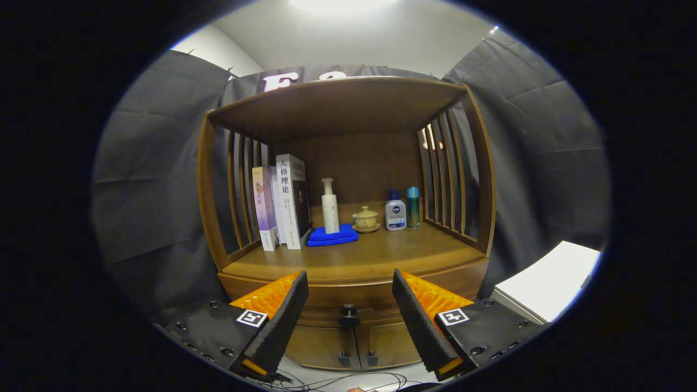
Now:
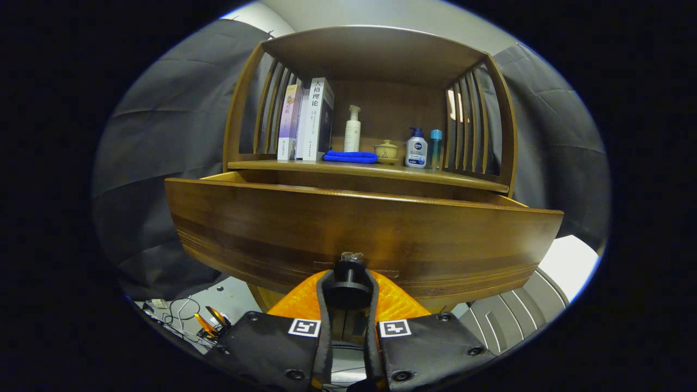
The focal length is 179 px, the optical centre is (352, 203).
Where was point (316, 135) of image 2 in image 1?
[295, 224]
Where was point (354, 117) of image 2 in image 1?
[328, 191]
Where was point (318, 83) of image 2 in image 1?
[283, 163]
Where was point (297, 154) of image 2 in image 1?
[281, 241]
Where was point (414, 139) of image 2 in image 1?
[392, 202]
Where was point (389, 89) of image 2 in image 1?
[358, 144]
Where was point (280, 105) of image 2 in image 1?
[250, 187]
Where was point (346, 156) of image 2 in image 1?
[328, 239]
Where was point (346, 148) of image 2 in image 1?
[326, 225]
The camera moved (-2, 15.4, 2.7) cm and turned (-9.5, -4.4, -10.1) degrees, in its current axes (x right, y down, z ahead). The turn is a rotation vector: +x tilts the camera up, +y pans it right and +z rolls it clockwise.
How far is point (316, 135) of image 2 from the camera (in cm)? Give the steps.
Match in image 1: (295, 224)
Lens distortion: too large to triangulate
Estimated depth ≈ 39.8 cm
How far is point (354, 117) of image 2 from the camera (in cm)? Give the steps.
Match in image 1: (328, 191)
Lens distortion: too large to triangulate
Estimated depth ≈ 47.2 cm
